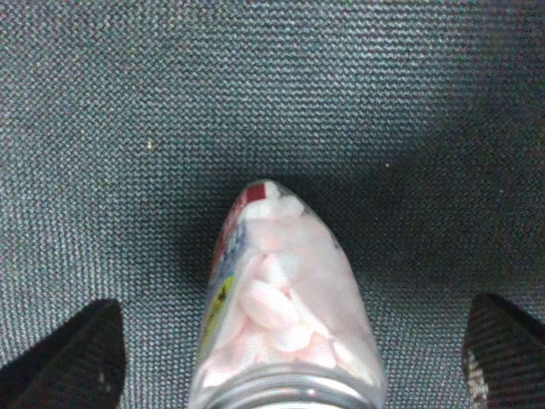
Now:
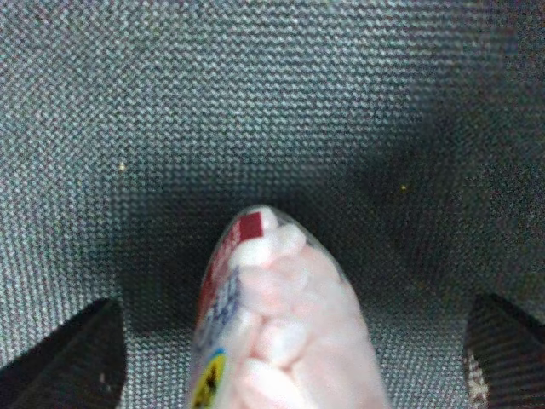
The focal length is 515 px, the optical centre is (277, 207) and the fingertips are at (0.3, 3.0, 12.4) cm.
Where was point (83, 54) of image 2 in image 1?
[120, 51]
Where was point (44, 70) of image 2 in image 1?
[89, 64]
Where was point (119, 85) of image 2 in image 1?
[149, 76]
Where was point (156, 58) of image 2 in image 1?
[179, 54]
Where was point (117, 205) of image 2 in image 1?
[144, 180]
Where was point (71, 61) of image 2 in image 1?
[110, 56]
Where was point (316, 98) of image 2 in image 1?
[311, 87]
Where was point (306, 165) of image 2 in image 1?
[303, 145]
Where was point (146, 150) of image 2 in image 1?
[169, 132]
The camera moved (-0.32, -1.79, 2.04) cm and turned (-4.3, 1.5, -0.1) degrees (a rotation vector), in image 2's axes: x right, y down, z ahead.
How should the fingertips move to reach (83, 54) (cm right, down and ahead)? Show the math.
In image 1: (120, 51)
Lens distortion: small
Corrected for the turn = (120, 51) rotated by (4.3, -1.5, 0.1) degrees = (101, 6)
Shift in y = 6 - 54 = -48 px
Pixels from centre = 6 - 207 = -201 px
Depth = (focal length · move down - pixels from centre · move ahead) / shift = (515 · (-1.79) - (-201) · 2.04) / (-48) = (-921.85 - (-410.04)) / (-48) = -511.81 / (-48) = 10.7 cm
Right of the camera = (x - centre x) · depth / focal length = (83 - 277) · 10.7 / 515 = -4.0 cm
Down from the camera = (y - centre y) · depth / focal length = (54 - 207) · 10.7 / 515 = -3.2 cm
Offset = (right, down, depth) - fingertips = (-4.0, -3.2, 10.7) - (0.3, 3.0, 12.4) = (-4.3, -6.2, -1.7) cm
Would the fingertips close on that exact spot? no
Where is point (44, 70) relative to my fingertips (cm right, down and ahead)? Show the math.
In image 1: (89, 64)
Lens distortion: small
Corrected for the turn = (89, 64) rotated by (4.3, -1.5, 0.1) degrees = (69, 19)
Shift in y = 19 - 70 = -51 px
Pixels from centre = 19 - 207 = -188 px
Depth = (focal length · move down - pixels from centre · move ahead) / shift = (515 · (-1.79) - (-188) · 2.04) / (-51) = (-921.85 - (-383.52)) / (-51) = -538.33 / (-51) = 10.6 cm
Right of the camera = (x - centre x) · depth / focal length = (44 - 277) · 10.6 / 515 = -4.8 cm
Down from the camera = (y - centre y) · depth / focal length = (70 - 207) · 10.6 / 515 = -2.8 cm
Offset = (right, down, depth) - fingertips = (-4.8, -2.8, 10.6) - (0.3, 3.0, 12.4) = (-5.1, -5.8, -1.8) cm
Would the fingertips close on that exact spot? no
